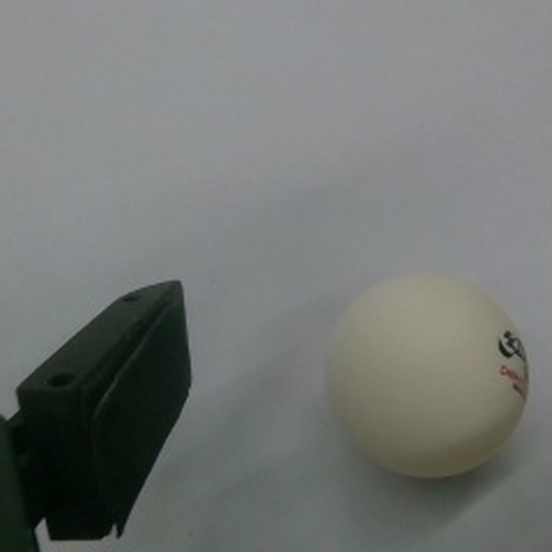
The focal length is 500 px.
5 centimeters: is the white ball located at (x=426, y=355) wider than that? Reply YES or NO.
NO
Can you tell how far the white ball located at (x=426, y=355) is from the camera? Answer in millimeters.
86 millimeters
